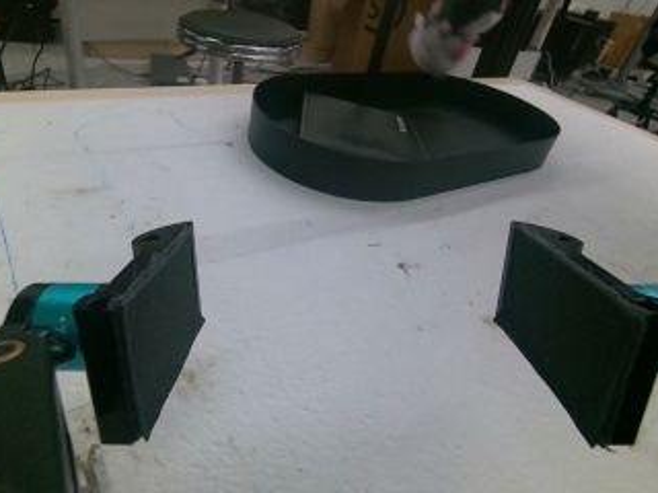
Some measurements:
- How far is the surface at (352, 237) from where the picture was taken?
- 9.9in
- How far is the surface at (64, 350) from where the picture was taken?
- 2.8in
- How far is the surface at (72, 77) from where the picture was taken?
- 60.2in
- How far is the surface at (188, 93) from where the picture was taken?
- 14.8in
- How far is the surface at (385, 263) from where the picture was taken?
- 9.4in
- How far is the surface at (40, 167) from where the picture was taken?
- 9.6in
